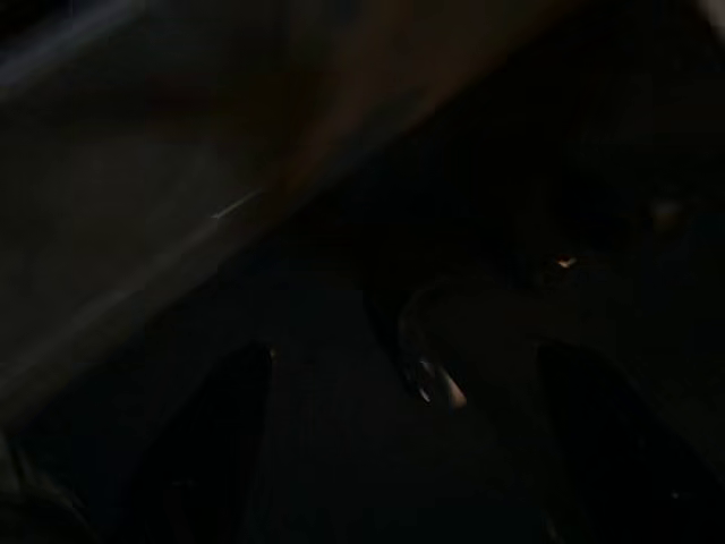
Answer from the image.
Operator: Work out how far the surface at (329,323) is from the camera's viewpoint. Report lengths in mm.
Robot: approximately 708 mm
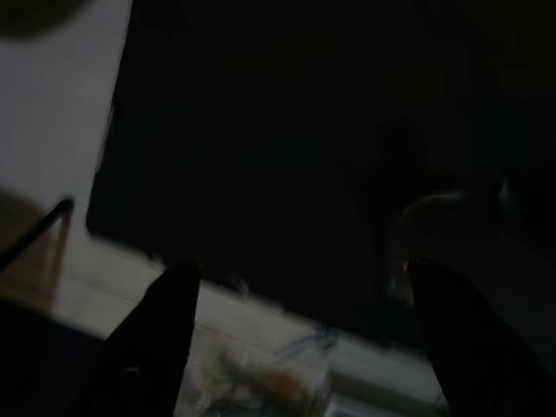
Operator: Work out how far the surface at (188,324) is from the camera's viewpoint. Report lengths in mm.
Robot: approximately 96 mm
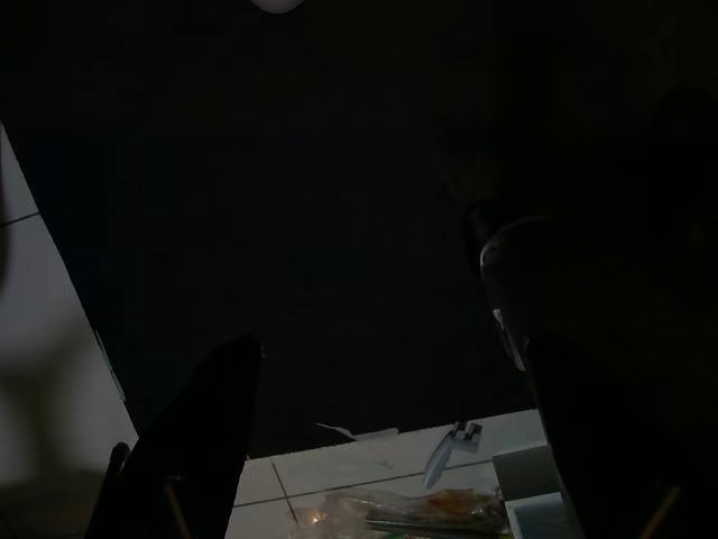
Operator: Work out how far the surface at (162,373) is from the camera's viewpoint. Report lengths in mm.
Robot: approximately 736 mm
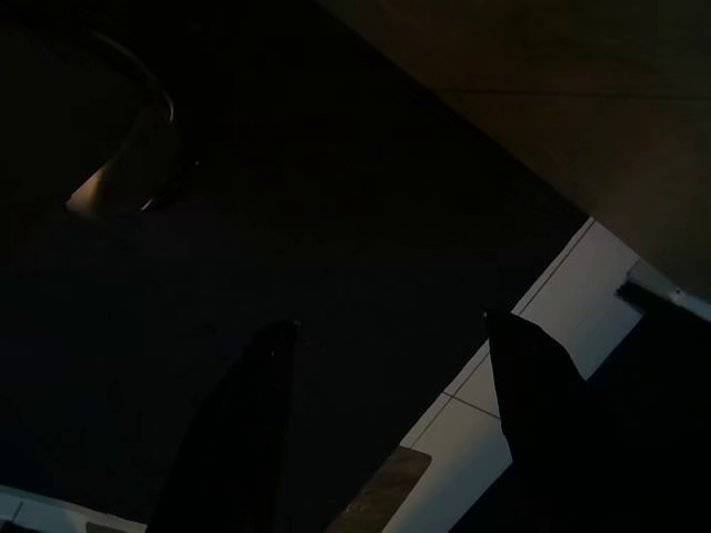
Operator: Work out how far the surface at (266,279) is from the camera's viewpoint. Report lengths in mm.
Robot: approximately 622 mm
